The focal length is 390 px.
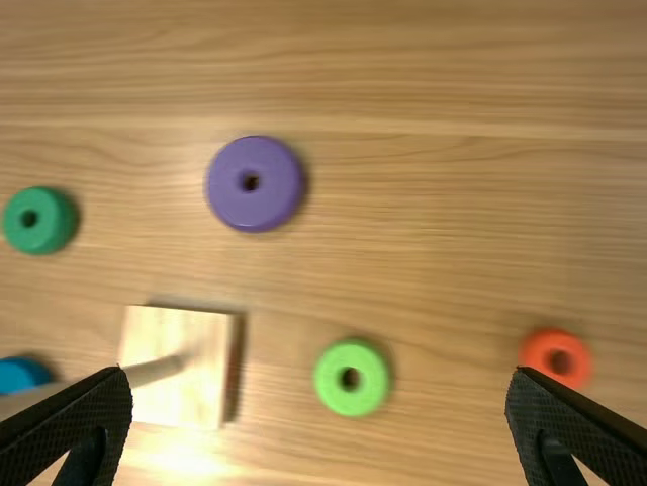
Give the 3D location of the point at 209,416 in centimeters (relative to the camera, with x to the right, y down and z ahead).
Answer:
(-7.7, 12.4, 28.2)

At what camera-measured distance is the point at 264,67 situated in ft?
1.104

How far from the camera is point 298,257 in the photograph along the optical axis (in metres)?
0.310

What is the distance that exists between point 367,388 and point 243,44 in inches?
11.86

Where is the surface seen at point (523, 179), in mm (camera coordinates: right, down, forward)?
(157, -50, 297)

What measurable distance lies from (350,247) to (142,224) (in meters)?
0.176

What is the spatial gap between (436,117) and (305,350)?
0.210 metres

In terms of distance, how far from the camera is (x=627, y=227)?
284 millimetres

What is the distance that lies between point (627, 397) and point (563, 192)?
5.88 inches

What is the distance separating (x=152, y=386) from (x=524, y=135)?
34.1 centimetres

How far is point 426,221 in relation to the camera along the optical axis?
0.990 feet

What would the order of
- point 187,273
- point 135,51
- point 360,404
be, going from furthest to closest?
point 135,51 > point 187,273 > point 360,404

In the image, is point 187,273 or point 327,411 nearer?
point 327,411

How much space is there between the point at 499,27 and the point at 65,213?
0.390 metres

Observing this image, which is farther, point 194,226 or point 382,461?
point 194,226

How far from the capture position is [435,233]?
0.983 feet

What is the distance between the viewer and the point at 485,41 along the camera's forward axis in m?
0.316

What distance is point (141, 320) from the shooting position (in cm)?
29.8

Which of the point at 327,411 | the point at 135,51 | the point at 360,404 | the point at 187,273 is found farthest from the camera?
the point at 135,51

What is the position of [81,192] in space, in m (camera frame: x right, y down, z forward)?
(-0.206, -0.045, 0.341)

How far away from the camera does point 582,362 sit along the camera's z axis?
255 millimetres

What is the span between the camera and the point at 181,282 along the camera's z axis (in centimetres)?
31.8

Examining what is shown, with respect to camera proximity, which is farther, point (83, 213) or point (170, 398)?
point (83, 213)
